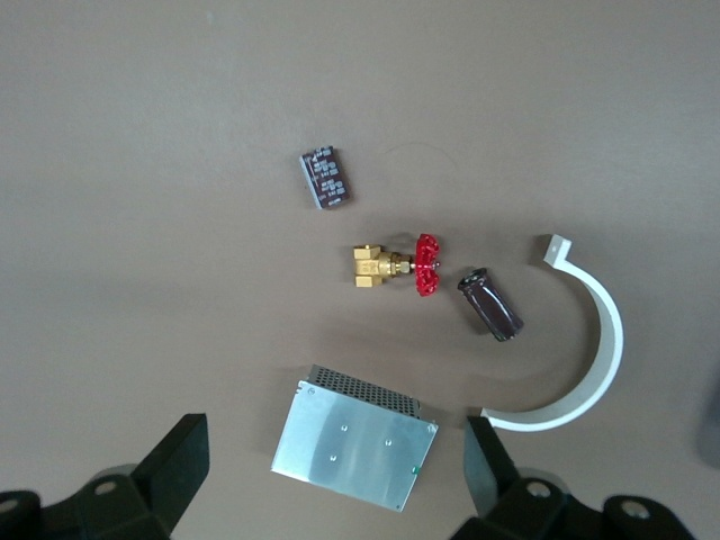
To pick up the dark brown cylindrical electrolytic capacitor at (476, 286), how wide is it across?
Looks like 2.5 cm.
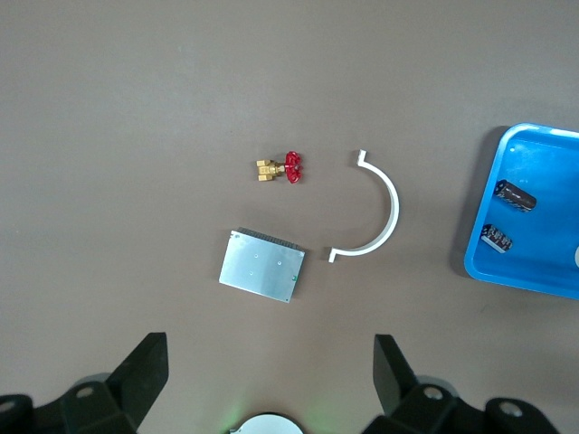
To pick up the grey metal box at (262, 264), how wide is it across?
Looks like 12.9 cm.
